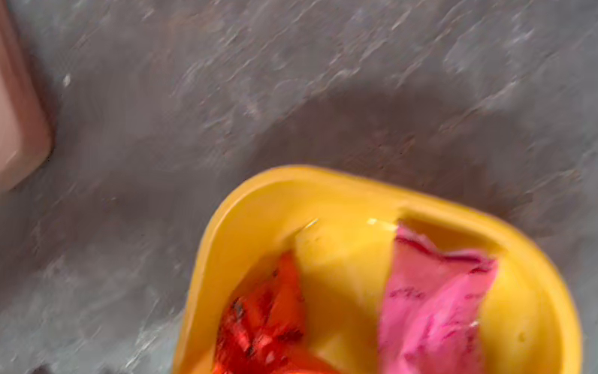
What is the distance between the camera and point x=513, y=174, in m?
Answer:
0.252 m.
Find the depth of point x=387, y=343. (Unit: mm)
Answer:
222 mm.
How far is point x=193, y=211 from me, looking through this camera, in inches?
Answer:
12.7 in.
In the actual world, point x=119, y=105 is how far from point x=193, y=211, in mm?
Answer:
92 mm.
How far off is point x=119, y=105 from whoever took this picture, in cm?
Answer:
35.3 cm.
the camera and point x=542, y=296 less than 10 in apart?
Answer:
Yes.
